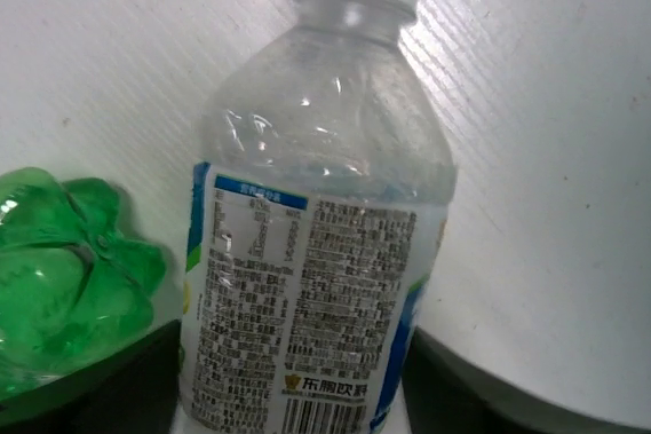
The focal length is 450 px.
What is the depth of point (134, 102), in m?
0.149
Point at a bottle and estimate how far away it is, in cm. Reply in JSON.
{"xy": [296, 239], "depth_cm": 10.4}
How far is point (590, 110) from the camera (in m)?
0.146
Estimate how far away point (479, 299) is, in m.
0.171
